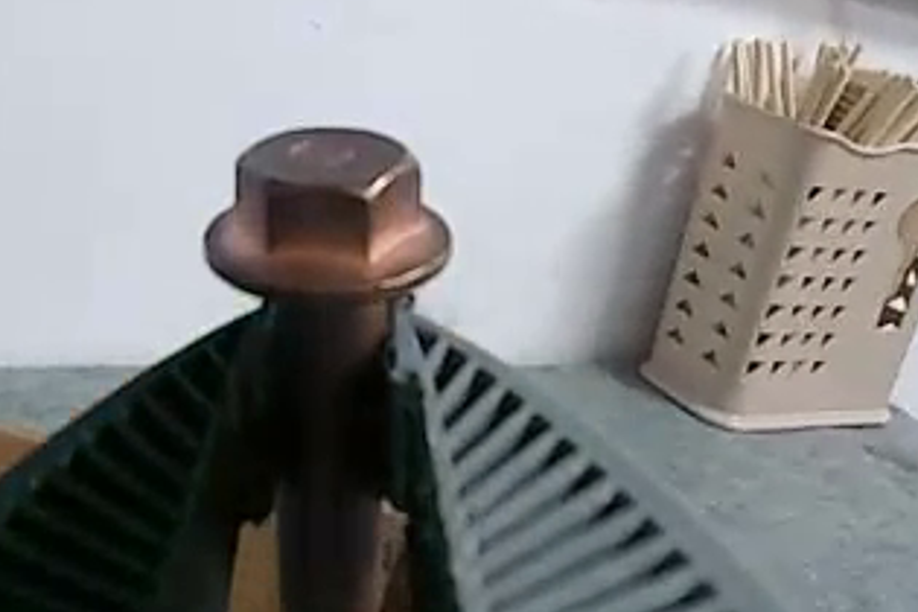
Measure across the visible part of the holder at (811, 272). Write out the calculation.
Actual span ~ 16.1 cm
Opposite edges: (764, 429), (847, 140)
Span in pixels = sqrt((847 - 764)**2 + (429 - 140)**2) = 301 px
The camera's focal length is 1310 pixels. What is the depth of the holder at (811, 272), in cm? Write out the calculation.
Depth = focal length * actual span / span in pixels = 1310 * 16.1 / 301 = 70.1 cm
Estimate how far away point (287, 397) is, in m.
0.116
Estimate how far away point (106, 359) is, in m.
0.551
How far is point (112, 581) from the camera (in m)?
0.090
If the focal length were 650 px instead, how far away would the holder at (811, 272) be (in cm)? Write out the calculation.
Depth = focal length * actual span / span in pixels = 650 * 16.1 / 301 = 34.8 cm
